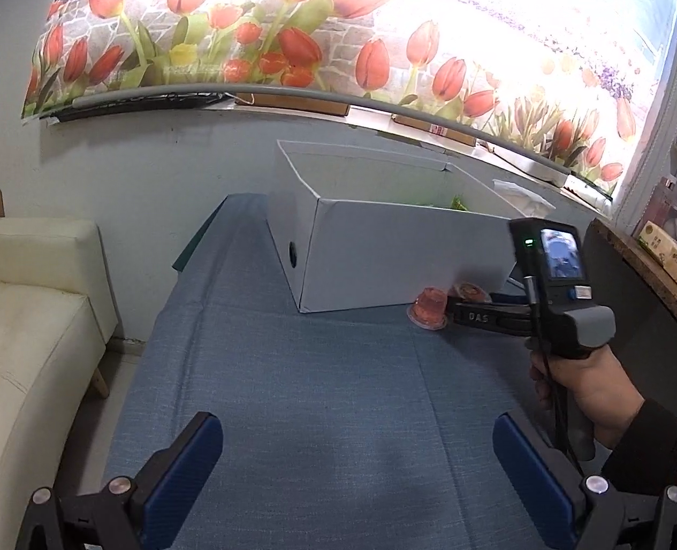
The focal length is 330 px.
Question: Is the spot at pixel (219,380) nearer than 50 cm to the camera or not?
Answer: Yep

Question: Estimate depth: the spot at pixel (547,434). (Unit: centimeters) A rough figure will do.
Answer: 25 cm

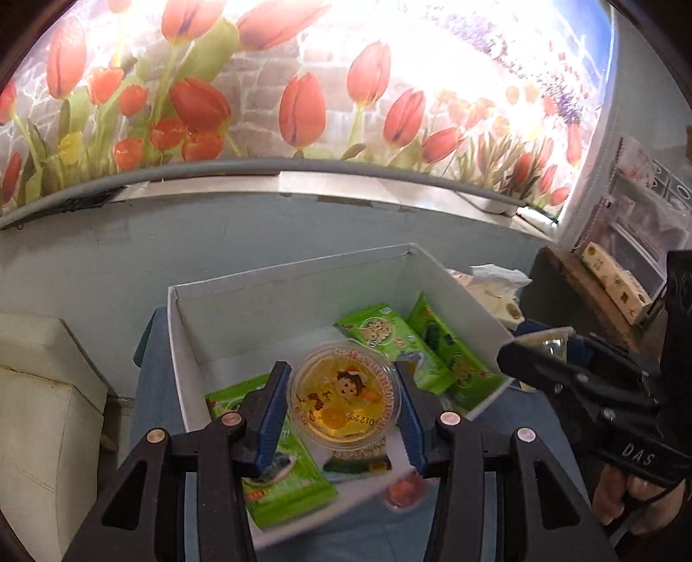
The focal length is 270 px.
Question: Is the spot at pixel (332,423) nearer than 20 cm to the camera or not?
Answer: Yep

Question: Estimate depth: the spot at pixel (358,196). (Unit: centimeters) A rough figure will do.
Answer: 40 cm

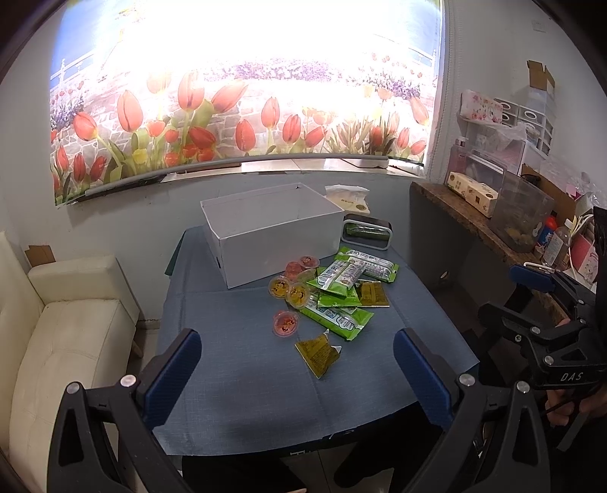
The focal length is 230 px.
Question: Is the spot at pixel (235,282) nearer than 30 cm to the camera or not?
Answer: Nope

Question: Estimate depth: the spot at pixel (342,429). (Unit: centimeters) A rough figure will do.
Answer: 26 cm

